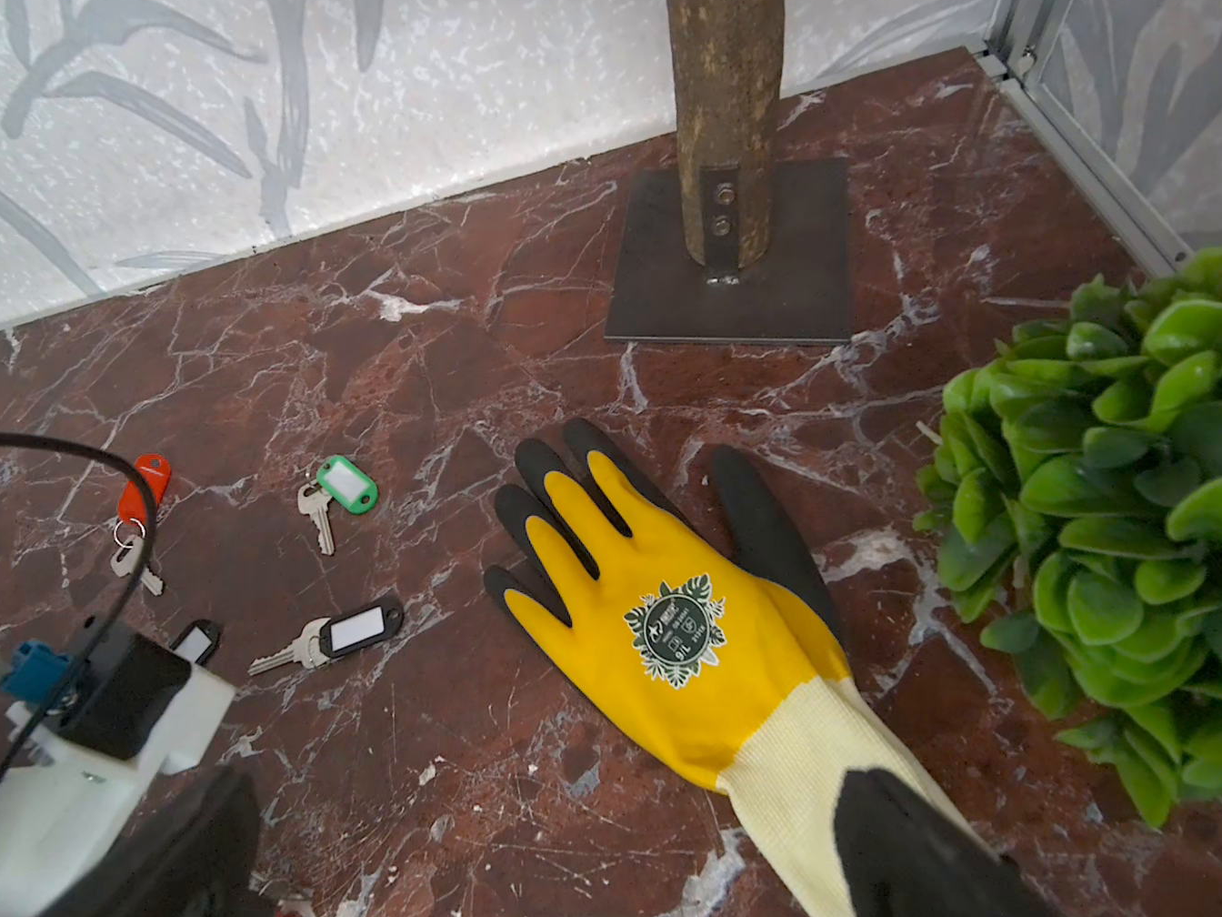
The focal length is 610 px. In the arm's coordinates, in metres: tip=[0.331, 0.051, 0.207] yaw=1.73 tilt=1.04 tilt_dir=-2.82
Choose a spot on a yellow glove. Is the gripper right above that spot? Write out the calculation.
Yellow glove: at (687, 636)
Where the gripper would land: (672, 831)
Gap right in the image: about 0.017 m
Gap up in the image: about 0.069 m
Image right, in the arm's axes = (cos(yaw), sin(yaw)) = (cos(1.73), sin(1.73)) = (-0.159, 0.987)
Image up, in the arm's axes = (-sin(yaw), cos(yaw)) = (-0.987, -0.159)
Move = gap right * image right + gap up * image up = 0.017 * (-0.159, 0.987) + 0.069 * (-0.987, -0.159) = (-0.071, 0.006) m
Goal = tip + move = (0.331, 0.051) + (-0.071, 0.006) = (0.260, 0.057) m
Distance to move = sqrt((-0.071)^2 + 0.006^2) = 0.071 m
Lined up (within 0.02 m)? 0.071 >= 0.02, so no
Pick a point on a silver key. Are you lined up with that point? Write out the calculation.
Silver key: at (312, 499)
Where the gripper would land: (672, 831)
Gap right in the image: about -0.207 m
Gap up in the image: about 0.170 m
Image right, in the arm's axes = (cos(yaw), sin(yaw)) = (cos(1.73), sin(1.73)) = (-0.159, 0.987)
Image up, in the arm's axes = (-sin(yaw), cos(yaw)) = (-0.987, -0.159)
Move = gap right * image right + gap up * image up = -0.207 * (-0.159, 0.987) + 0.170 * (-0.987, -0.159) = (-0.135, -0.231) m
Goal = tip + move = (0.331, 0.051) + (-0.135, -0.231) = (0.196, -0.180) m
Distance to move = sqrt((-0.135)^2 + (-0.231)^2) = 0.268 m
Lined up (within 0.02 m)? 0.268 >= 0.02, so no
